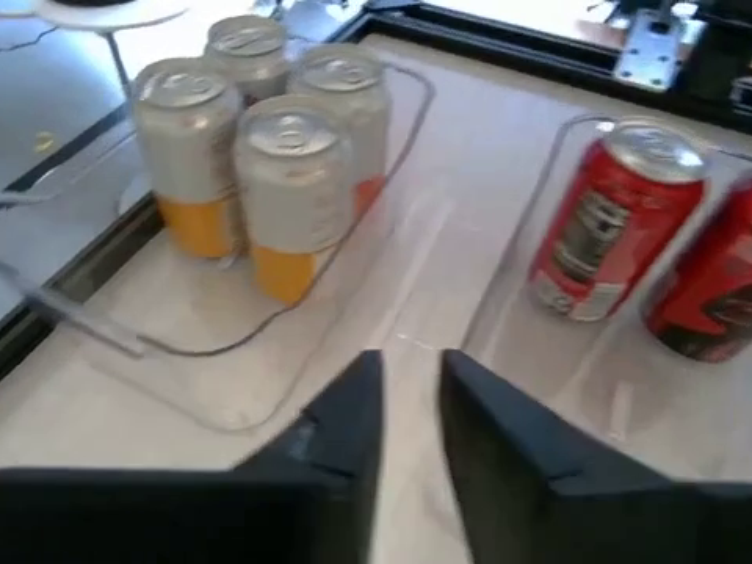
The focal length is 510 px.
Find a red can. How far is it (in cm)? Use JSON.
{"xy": [638, 185], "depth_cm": 25.4}
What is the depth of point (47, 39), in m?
2.322
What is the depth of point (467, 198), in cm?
42.8
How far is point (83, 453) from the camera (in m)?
0.284
